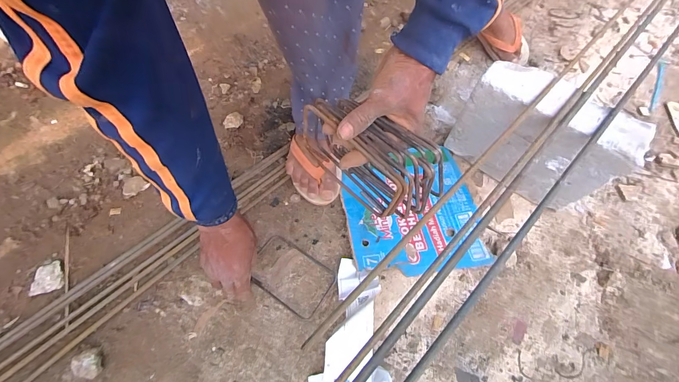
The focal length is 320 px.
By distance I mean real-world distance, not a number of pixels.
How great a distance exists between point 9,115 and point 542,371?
1141 millimetres

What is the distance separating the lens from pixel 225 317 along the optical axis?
524mm

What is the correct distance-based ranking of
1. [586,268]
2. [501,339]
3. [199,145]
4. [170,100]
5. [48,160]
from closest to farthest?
[170,100] → [199,145] → [501,339] → [586,268] → [48,160]

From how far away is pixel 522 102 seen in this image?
0.509 m

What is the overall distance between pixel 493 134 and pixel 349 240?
0.319 meters

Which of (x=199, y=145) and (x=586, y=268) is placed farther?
(x=586, y=268)

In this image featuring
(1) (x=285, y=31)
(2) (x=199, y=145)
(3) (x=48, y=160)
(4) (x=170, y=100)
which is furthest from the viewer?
(3) (x=48, y=160)

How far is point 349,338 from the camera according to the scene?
46.9 centimetres

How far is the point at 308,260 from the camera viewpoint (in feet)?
1.871

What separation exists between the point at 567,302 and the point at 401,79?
1.648 feet

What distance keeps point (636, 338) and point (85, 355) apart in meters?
0.860

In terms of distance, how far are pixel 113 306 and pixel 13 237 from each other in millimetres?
248

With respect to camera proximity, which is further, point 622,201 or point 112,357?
point 622,201

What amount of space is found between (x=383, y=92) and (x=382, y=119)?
0.040m

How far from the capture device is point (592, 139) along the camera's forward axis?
467 mm

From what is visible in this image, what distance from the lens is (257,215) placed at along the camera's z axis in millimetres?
608

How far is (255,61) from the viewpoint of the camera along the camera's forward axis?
0.801m

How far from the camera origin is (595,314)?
54.8cm

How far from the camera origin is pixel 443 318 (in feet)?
1.742

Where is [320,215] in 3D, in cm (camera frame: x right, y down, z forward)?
(-3.5, 4.6, 61.1)

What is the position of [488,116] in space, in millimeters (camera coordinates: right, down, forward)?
(260, -129, 562)

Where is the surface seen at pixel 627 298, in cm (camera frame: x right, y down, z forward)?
(50.4, 18.8, 56.4)

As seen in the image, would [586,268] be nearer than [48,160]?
Yes
